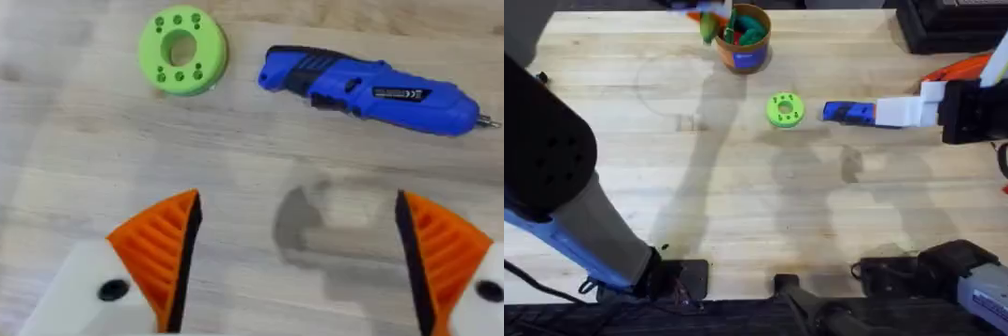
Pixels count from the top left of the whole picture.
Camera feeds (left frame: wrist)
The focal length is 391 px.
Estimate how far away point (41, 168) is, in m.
0.427
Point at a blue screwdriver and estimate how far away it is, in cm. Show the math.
Position in the image: (370, 90)
Edge pixels: (264, 64), (489, 117)
Span in pixels = √((489 − 264)² + (117 − 64)²) = 231 px
Real span ≈ 22.1 cm
Depth = focal length × real span ÷ span in pixels = 391 × 22.1 ÷ 231 = 37.4 cm
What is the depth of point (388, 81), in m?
0.346
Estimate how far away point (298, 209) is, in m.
0.396
